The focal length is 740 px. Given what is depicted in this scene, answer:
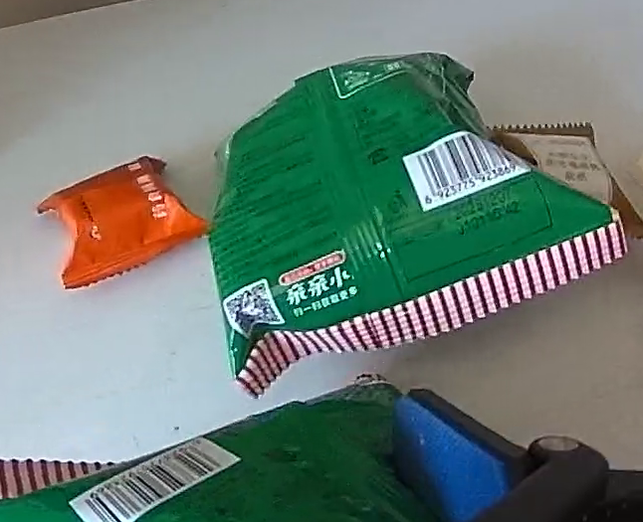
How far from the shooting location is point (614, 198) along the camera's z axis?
0.250 m

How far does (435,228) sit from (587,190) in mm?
83

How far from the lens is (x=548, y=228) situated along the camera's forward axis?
0.190 metres

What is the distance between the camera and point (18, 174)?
0.314 meters

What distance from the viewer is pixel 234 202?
220 mm

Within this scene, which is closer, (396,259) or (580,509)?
(580,509)

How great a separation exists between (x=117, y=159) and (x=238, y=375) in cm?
15.3

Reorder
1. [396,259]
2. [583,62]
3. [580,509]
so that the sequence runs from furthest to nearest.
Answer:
[583,62]
[396,259]
[580,509]

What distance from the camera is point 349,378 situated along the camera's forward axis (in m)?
0.225

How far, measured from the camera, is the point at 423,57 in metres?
0.252

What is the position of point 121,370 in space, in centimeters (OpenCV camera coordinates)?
(-6.3, 3.5, 23.0)

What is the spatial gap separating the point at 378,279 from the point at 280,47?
0.734 feet

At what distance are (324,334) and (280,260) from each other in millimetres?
24

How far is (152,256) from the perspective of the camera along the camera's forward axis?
0.258 meters

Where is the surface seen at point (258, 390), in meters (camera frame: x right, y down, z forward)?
(-0.016, 0.035, 0.200)

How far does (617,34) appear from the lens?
1.251ft

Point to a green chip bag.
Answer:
(236, 513)

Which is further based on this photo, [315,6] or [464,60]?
[315,6]

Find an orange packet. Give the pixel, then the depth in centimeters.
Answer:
(119, 231), 25.3 centimeters
